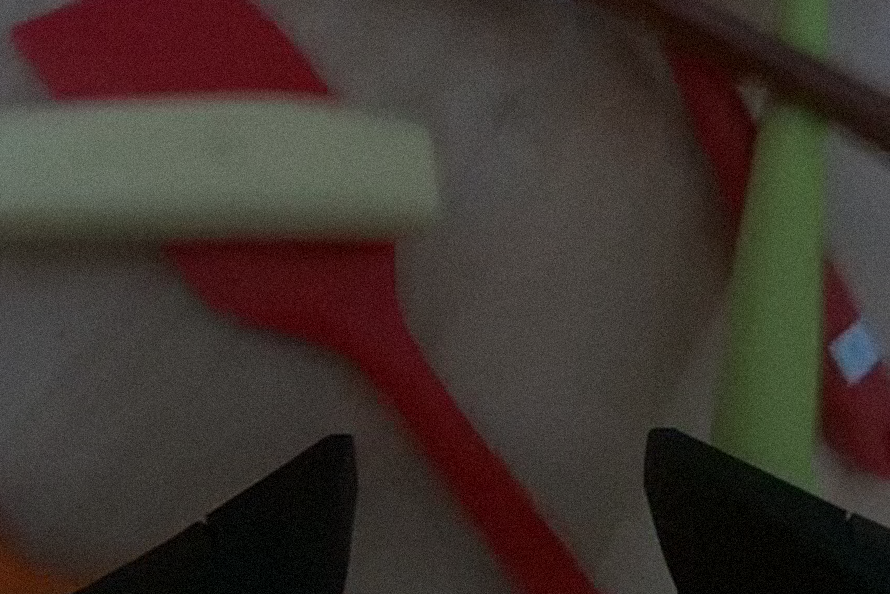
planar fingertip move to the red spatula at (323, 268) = Left: 2.8 centimeters, then up: 2.9 centimeters.
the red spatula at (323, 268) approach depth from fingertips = 0.9 centimeters.
